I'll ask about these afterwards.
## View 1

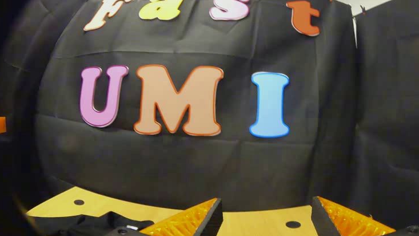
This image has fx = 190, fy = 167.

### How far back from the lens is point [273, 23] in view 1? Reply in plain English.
From the lens, point [273, 23] in view 1 is about 32.6 in away.

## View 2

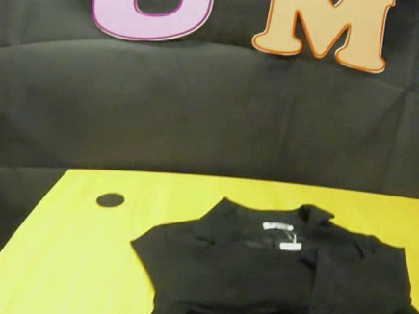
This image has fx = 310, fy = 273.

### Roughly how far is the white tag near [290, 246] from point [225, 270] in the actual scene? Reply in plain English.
The white tag near [290, 246] and point [225, 270] are 5.2 in apart.

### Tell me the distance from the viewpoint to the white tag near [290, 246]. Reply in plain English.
The z-distance from the camera to the white tag near [290, 246] is 16.2 in.

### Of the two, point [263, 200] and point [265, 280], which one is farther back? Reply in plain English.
When point [263, 200] and point [265, 280] are compared by camera distance, the farther is point [263, 200].

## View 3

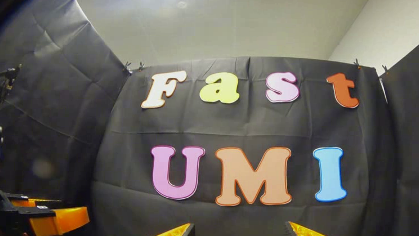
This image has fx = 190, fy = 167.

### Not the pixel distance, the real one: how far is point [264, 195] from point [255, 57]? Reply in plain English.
The distance of point [264, 195] from point [255, 57] is about 40.0 in.

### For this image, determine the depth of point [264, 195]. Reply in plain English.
The depth of point [264, 195] is 30.7 in.

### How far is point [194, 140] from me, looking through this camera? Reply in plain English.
Along the camera's viewing axis, point [194, 140] is 37.2 in out.

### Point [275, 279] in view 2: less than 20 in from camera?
Yep

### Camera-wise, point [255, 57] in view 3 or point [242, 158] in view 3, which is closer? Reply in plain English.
Of point [255, 57] in view 3 and point [242, 158] in view 3, nearest the camera position is point [242, 158] in view 3.

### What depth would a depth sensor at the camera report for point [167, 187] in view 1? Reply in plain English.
The camera is separated from point [167, 187] in view 1 by 31.5 in.

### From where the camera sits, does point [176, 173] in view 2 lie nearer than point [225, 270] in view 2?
Nope

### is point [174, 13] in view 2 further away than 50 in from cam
Nope

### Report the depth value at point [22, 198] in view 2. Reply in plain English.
Judging by eye, point [22, 198] in view 2 is 26.9 in from the camera.

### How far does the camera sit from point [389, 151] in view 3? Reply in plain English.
From the lens, point [389, 151] in view 3 is about 28.3 in away.

